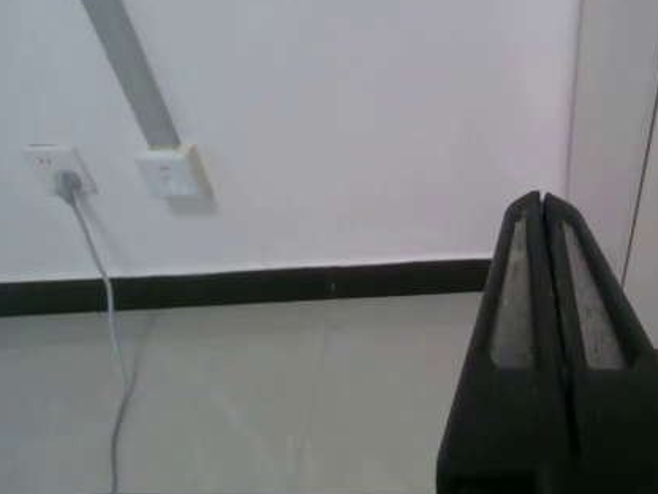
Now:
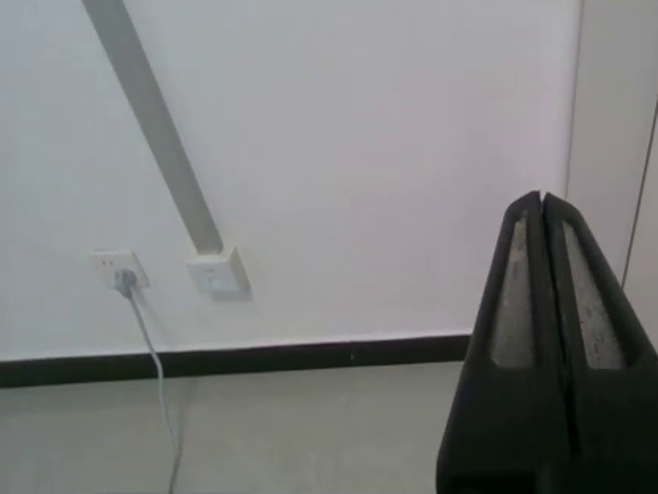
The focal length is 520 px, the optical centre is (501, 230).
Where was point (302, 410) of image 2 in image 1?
[274, 343]
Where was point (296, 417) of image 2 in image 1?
[267, 349]
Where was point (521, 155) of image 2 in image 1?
[521, 23]
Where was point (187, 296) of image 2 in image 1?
[140, 207]
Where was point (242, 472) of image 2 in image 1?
[202, 408]
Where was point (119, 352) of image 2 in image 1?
[65, 278]
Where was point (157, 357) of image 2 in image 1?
[109, 283]
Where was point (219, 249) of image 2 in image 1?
[174, 144]
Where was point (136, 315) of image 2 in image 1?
[83, 230]
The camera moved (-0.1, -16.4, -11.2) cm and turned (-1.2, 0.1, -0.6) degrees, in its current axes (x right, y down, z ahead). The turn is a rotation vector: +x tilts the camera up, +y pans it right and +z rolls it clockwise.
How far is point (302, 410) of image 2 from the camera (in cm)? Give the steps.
Match in image 1: (274, 343)
Lens distortion: small
Without the rotation = (274, 343) rotated by (1.2, -0.1, 0.6) degrees = (273, 329)
Parallax in y = 329 - 410 = -81 px
Pixels from centre = 329 - 230 = 99 px
Depth = (focal length * move down - pixels from centre * move ahead) / parallax = (520 * (-16.4) - 99 * (-11.2)) / (-81) = (-8528 - (-1108.8)) / (-81) = -7419.2 / (-81) = 91.6 cm
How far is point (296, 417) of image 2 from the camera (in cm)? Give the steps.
Match in image 1: (267, 349)
Lens distortion: small
Without the rotation = (267, 349) rotated by (1.2, -0.1, 0.6) degrees = (266, 335)
Parallax in y = 335 - 417 = -82 px
Pixels from centre = 335 - 230 = 105 px
Depth = (focal length * move down - pixels from centre * move ahead) / parallax = (520 * (-16.4) - 105 * (-11.2)) / (-82) = (-8528 - (-1176)) / (-82) = -7352 / (-82) = 89.7 cm
